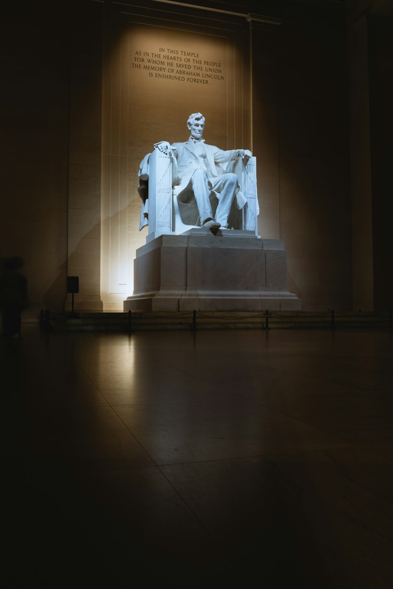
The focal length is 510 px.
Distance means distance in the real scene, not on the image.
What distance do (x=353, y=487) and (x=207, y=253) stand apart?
27.7 feet

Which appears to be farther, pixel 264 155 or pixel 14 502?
pixel 264 155

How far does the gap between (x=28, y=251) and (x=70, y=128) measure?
318cm

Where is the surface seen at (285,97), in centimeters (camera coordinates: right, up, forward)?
(250, 556, 1420)

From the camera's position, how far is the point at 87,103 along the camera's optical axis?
12.5 metres

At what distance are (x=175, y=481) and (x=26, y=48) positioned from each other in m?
13.3

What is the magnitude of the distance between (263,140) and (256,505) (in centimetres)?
1371

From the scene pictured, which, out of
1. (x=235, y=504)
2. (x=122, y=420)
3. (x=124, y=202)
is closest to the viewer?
(x=235, y=504)

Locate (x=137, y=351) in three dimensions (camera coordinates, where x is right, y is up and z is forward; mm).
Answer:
(-531, -511, 4592)

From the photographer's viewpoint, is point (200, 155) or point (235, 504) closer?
point (235, 504)

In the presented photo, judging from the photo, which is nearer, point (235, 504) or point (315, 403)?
point (235, 504)

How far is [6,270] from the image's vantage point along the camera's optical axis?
7.01m

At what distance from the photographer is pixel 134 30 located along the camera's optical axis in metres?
13.3

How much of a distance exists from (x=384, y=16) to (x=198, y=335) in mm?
12153

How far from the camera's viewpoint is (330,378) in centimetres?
291

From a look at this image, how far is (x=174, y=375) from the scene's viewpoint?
306 cm

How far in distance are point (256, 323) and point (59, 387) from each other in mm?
6043

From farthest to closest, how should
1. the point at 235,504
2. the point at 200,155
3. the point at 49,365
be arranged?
the point at 200,155 > the point at 49,365 > the point at 235,504

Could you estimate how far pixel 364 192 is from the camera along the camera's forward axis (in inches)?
553

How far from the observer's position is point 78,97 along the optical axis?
12412 mm

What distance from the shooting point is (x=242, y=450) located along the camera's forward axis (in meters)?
1.53

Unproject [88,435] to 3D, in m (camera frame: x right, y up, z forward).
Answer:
(-0.36, -0.47, 1.71)

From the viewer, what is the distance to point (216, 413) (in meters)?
2.03
